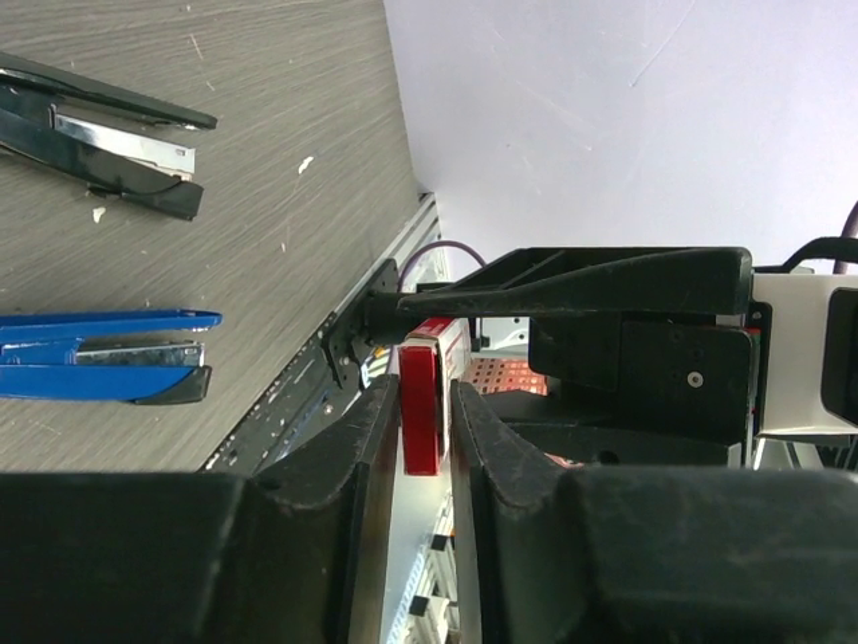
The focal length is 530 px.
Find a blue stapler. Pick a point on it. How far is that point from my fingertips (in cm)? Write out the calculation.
Where the fingertips would meet: at (421, 384), depth ≈ 14.9 cm
Blue stapler: at (58, 356), depth ≈ 26.1 cm
Forward = object depth - fingertip depth = 26.1 - 14.9 = 11.2 cm
Right of the fingertips ≈ -18.4 cm
Down from the fingertips ≈ -0.1 cm
Distance = √(forward² + right² + down²) = √(11.2² + (-18.4)² + (-0.1)²) = 21.5 cm
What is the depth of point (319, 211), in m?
0.54
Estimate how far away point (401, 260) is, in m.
0.75
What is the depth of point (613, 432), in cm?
19.6
